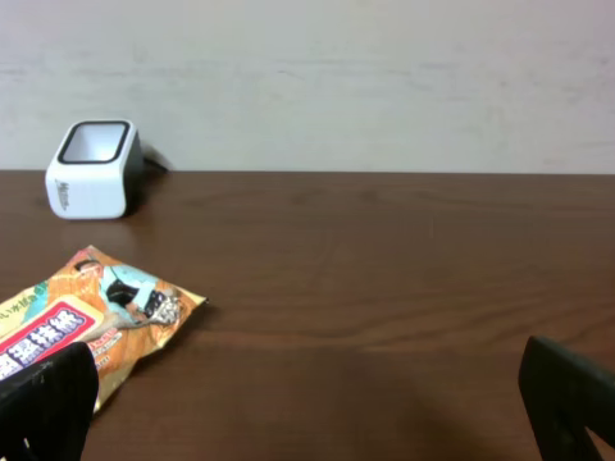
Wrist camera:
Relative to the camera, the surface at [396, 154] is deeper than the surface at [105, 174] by 12.3 centimeters.
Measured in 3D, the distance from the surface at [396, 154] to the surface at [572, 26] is 25.0 centimeters.
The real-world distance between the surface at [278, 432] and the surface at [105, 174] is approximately 33.8 centimeters.
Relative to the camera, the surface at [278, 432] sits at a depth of 25.5 centimeters.
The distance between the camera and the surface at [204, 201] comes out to 51.9 centimeters.
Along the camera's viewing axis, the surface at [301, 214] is 49.0 centimeters out.
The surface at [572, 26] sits 49.1 centimeters from the camera.
